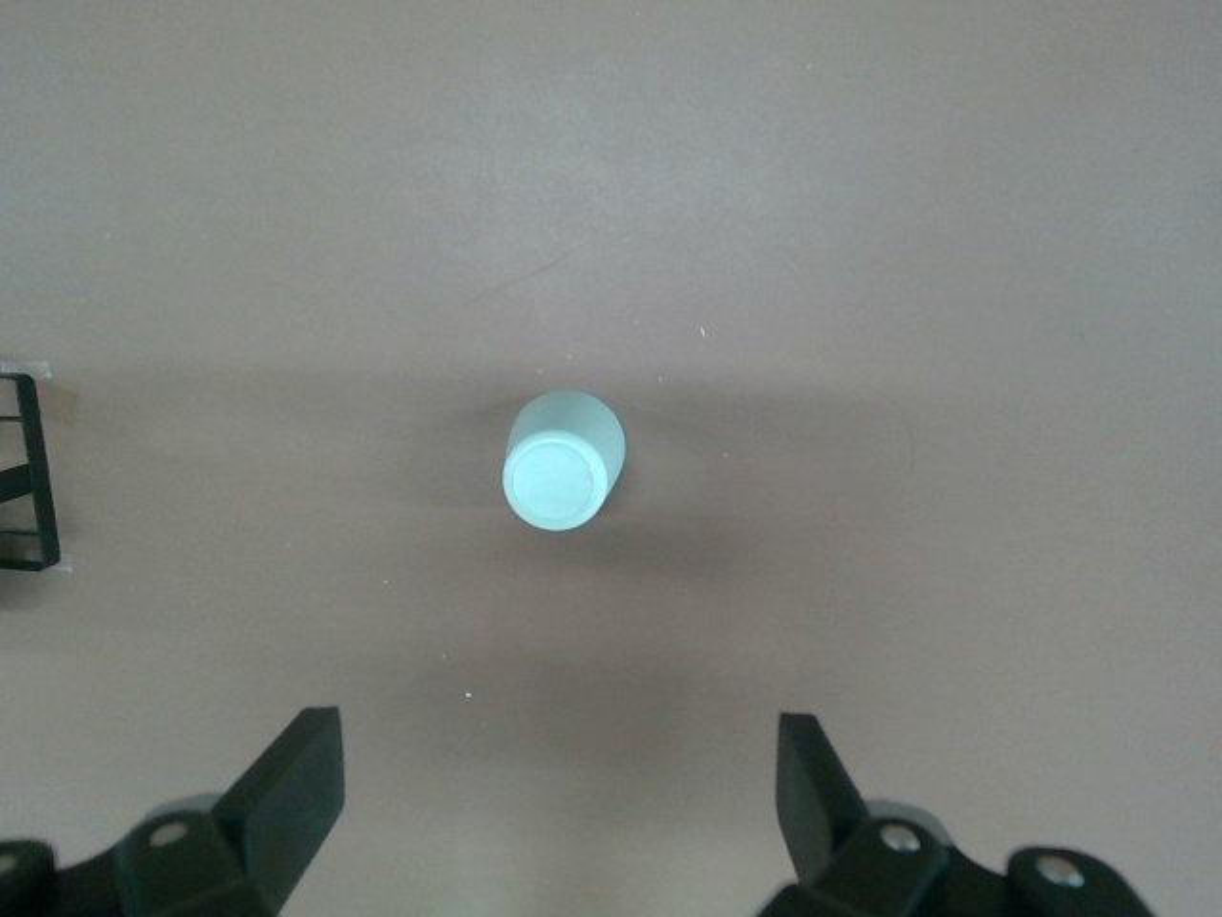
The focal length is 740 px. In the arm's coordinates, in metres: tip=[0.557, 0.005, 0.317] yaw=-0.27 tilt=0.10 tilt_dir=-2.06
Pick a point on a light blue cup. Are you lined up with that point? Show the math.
Light blue cup: pixel (566, 438)
Where the gripper would land: (600, 477)
Error right in the picture ≈ -0.018 m
Error up in the picture ≈ 0.022 m
Picture right, in the arm's axes = (cos(yaw), sin(yaw)) = (cos(-0.27), sin(-0.27)) = (0.964, -0.267)
Picture up, in the arm's axes = (-sin(yaw), cos(yaw)) = (0.267, 0.964)
Move = error right × picture right + error up × picture up = -0.018 × (0.964, -0.267) + 0.022 × (0.267, 0.964) = (-0.011, 0.026) m
Target = tip + move = (0.557, 0.005) + (-0.011, 0.026) = (0.546, 0.031) m
Distance to move = √((-0.011)² + 0.026²) = 0.028 m
Lined up (within 0.02 m)? 0.028 ≥ 0.02, so no
